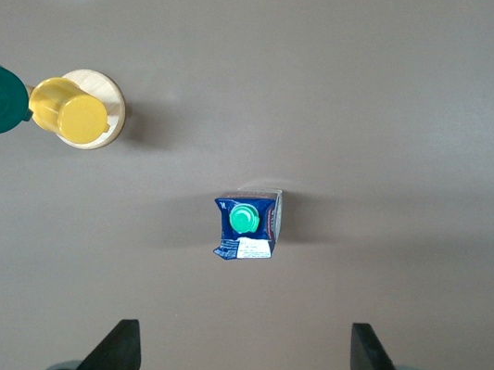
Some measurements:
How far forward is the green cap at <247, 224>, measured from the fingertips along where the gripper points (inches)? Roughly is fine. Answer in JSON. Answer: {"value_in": 10}
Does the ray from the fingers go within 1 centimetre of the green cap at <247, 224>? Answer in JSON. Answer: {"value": false}
